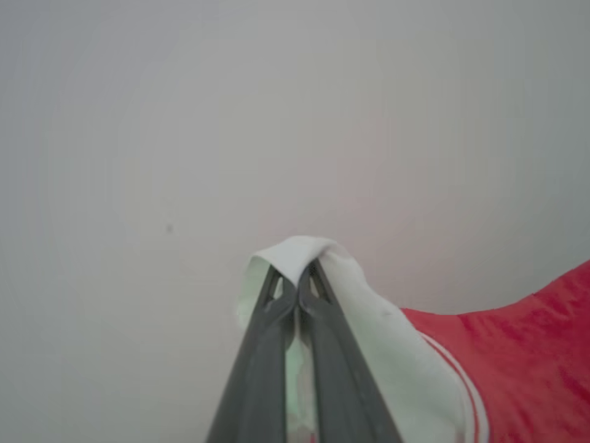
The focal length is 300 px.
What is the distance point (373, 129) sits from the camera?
31.6cm

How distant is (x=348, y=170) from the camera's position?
31.1cm

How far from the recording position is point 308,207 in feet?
1.032

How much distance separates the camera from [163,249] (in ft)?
1.097

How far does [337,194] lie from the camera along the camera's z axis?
31.6 cm

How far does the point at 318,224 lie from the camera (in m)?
0.321

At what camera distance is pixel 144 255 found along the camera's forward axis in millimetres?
333

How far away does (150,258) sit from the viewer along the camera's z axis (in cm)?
33.3

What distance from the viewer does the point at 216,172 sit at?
33.8 cm
